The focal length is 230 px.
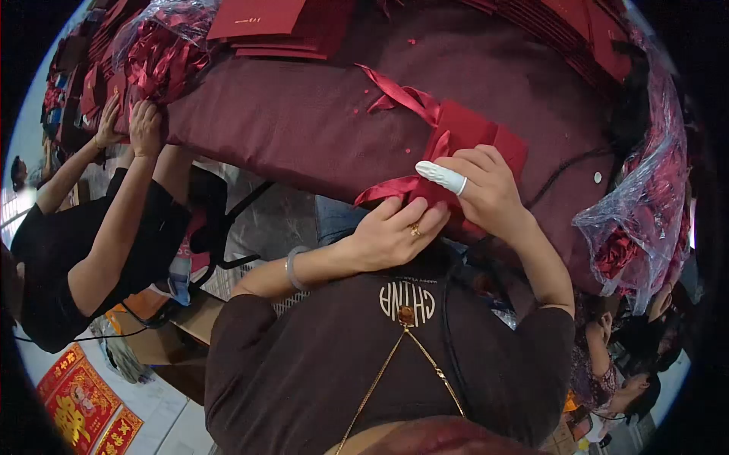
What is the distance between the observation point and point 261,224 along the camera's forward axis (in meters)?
1.173

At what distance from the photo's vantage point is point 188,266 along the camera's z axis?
61.4 centimetres

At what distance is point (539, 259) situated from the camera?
9.47 inches

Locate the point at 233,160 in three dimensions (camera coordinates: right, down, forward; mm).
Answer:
(-183, -105, 296)

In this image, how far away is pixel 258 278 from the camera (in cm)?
34.0

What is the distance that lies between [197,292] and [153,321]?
223mm

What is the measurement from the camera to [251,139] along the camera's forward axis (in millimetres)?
283

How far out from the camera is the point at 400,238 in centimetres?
23.8

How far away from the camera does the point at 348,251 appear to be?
0.277 m

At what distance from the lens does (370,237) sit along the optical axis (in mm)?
260

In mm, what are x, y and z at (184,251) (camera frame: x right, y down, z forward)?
(-553, 65, 591)

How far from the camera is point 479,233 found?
30.4cm

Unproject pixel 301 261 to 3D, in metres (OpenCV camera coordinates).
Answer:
(-0.074, 0.039, 0.303)
